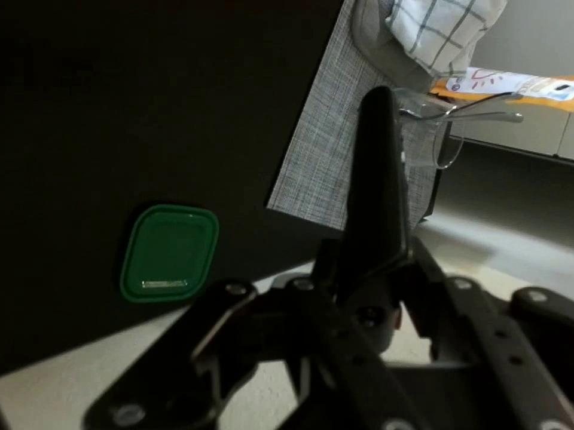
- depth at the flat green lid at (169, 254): 39.4 cm.
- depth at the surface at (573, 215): 77.2 cm.
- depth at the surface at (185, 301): 43.1 cm.
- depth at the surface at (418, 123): 51.7 cm.
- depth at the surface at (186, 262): 41.0 cm.
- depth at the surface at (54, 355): 35.3 cm.
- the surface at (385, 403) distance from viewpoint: 7.5 cm.
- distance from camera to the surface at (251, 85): 40.7 cm.
